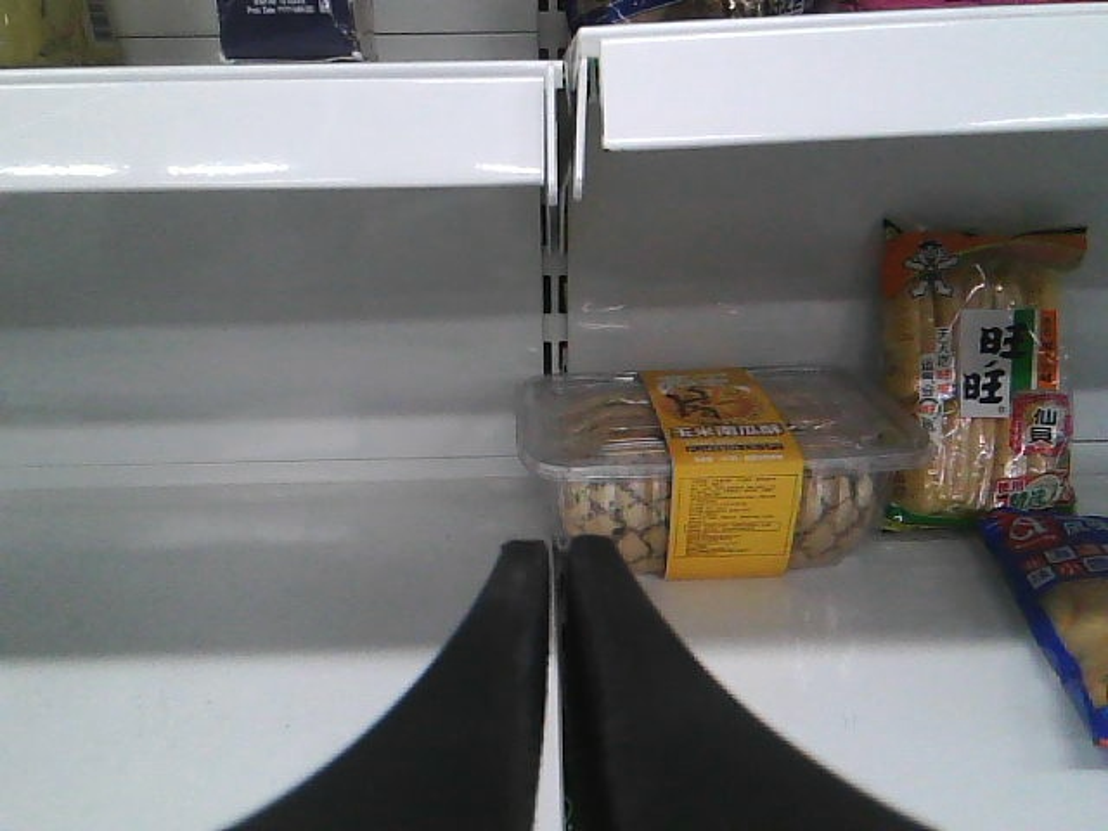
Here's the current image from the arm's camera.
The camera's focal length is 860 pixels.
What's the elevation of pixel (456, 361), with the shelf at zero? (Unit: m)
Its height is 0.094m.
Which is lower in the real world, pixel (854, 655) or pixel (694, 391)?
Pixel (854, 655) is lower.
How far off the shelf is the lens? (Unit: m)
It's 0.304m up.
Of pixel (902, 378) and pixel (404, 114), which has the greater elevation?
Pixel (404, 114) is higher.
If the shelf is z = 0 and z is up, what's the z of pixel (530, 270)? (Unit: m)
It's 0.160m up.
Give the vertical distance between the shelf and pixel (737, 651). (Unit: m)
It's 0.000m up.
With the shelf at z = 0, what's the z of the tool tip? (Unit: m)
The tips are 0.232m up.
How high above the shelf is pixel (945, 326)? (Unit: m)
It's 0.128m up.
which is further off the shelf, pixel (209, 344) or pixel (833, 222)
Pixel (833, 222) is higher.
